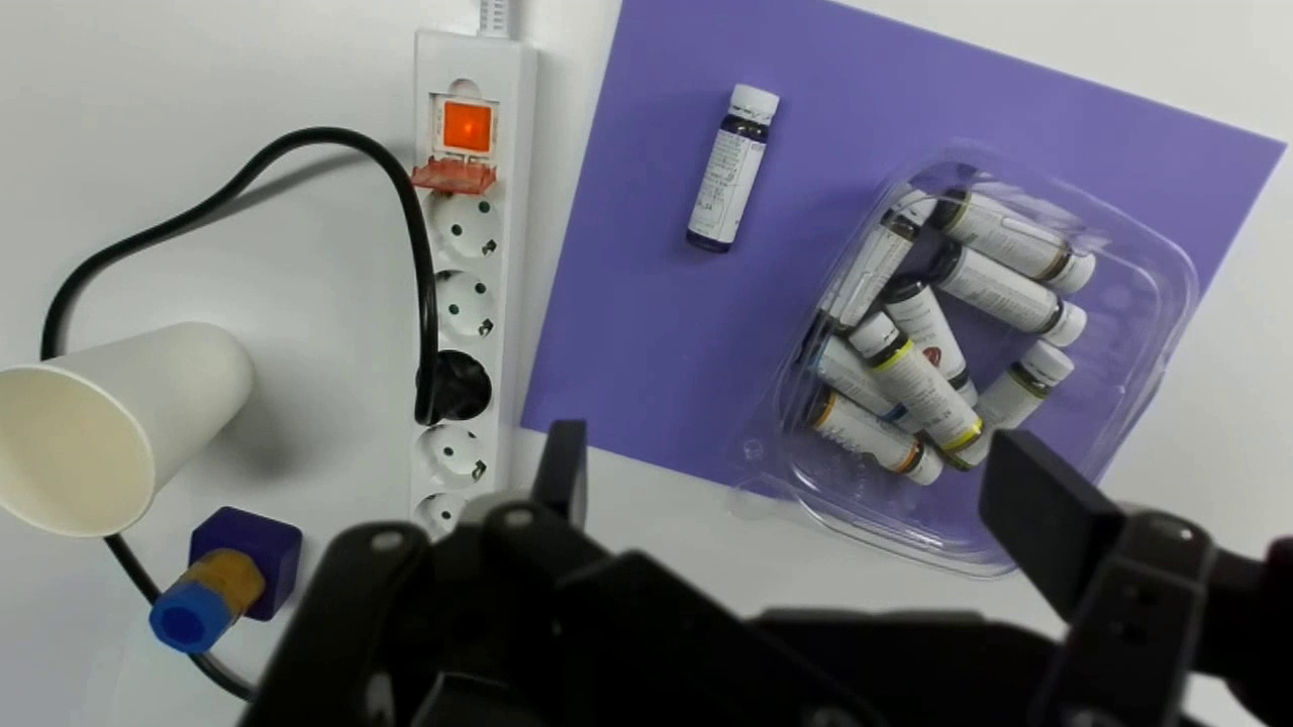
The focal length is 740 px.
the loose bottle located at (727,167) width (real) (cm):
2.4
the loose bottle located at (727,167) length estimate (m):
0.076
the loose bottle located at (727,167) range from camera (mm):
352
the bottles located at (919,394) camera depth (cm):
37.3
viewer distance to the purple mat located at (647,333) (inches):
16.1
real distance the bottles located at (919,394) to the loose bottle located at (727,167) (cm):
14.9
